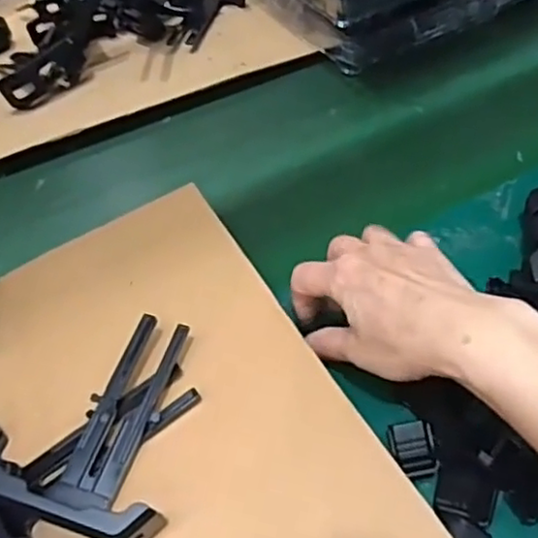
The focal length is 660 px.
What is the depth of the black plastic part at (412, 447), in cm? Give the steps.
Endpoints: (407, 422), (417, 480)
Actual span ≈ 3.3 cm
Span in pixels = √((417 - 407)² + (480 - 422)²) = 59 px
Distance = focal length × actual span / span in pixels = 660 × 3.3 / 59 = 36.9 cm
